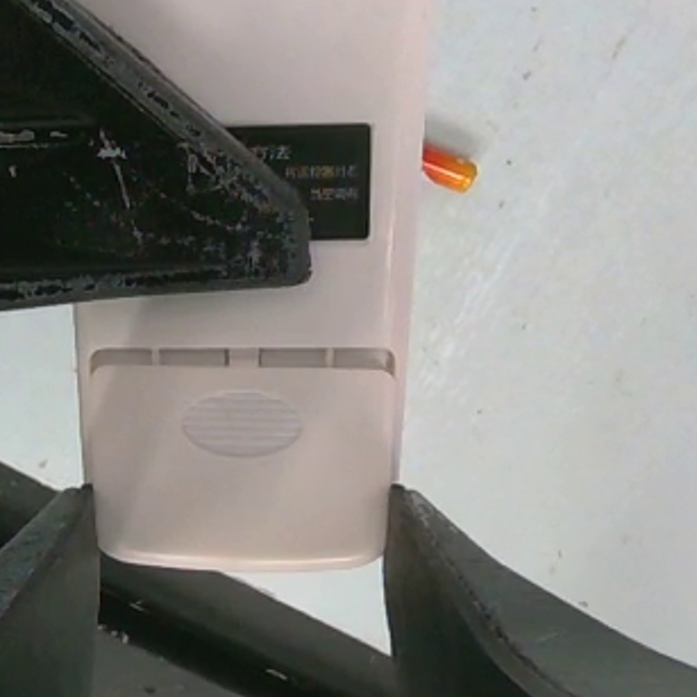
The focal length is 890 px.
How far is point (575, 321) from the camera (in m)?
0.30
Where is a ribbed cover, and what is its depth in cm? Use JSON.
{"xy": [239, 434], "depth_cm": 14.2}
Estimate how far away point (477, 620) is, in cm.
8.9
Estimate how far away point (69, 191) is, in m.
0.12
